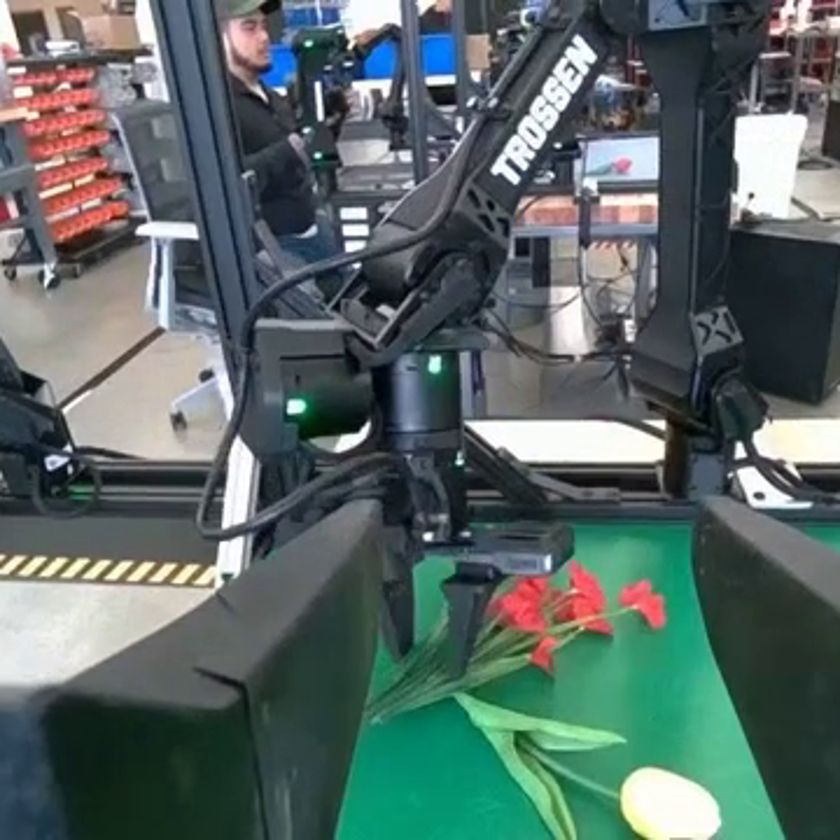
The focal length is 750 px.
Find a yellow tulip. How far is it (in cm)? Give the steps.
Location: (668, 808)
Edges: (621, 803), (717, 803)
Size in pixels = 717 - 621 = 96 px
True size ~ 4.8 cm
Depth = focal length * true size / size in pixels = 750 * 4.8 / 96 = 37.5 cm
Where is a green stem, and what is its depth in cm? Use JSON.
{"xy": [554, 766], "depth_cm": 42.6}
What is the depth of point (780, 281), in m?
2.508
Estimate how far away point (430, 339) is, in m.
0.410
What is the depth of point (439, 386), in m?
0.418
